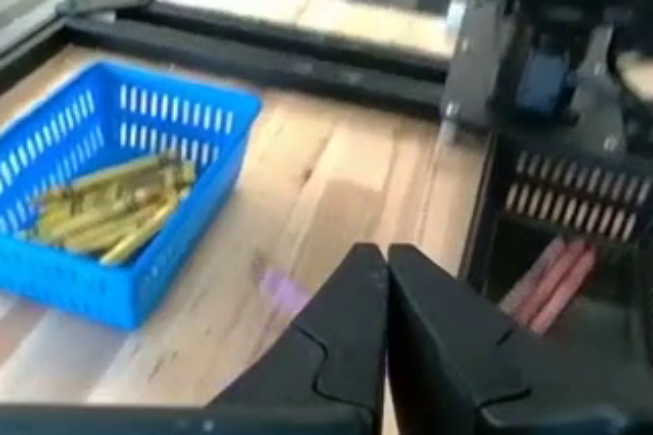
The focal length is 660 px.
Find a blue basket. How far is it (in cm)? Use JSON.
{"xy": [127, 113], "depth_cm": 41.5}
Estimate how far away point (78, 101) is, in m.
0.391
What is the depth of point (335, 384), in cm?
6.1
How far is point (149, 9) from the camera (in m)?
0.555
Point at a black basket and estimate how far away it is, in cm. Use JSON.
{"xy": [617, 201], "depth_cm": 38.3}
